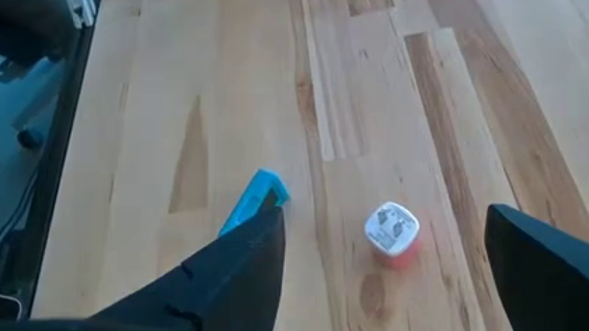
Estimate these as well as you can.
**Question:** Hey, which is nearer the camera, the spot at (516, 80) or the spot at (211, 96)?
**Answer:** spot at (516, 80)

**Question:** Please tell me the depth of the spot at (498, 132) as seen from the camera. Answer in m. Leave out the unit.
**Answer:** 0.332

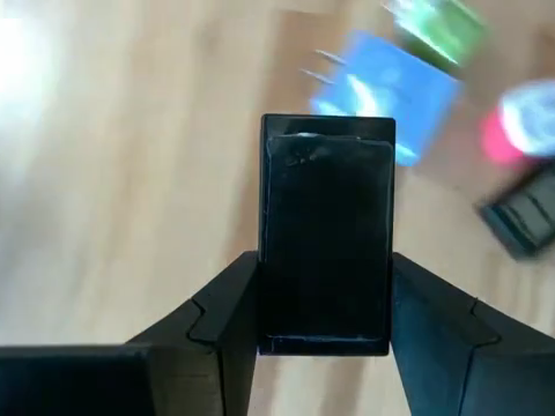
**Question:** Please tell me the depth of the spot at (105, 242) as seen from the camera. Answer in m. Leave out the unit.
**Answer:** 0.220

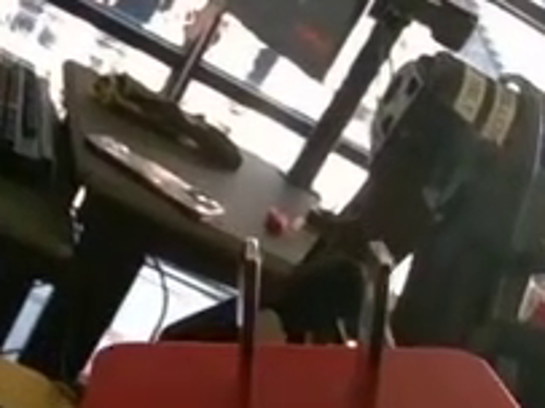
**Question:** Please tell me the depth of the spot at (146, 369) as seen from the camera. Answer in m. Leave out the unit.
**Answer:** 0.093

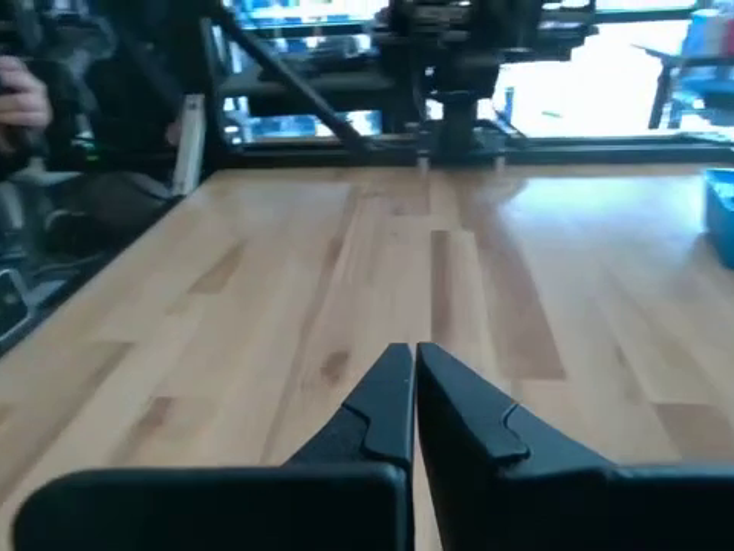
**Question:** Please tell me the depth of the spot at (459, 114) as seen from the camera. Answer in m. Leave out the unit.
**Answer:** 0.687

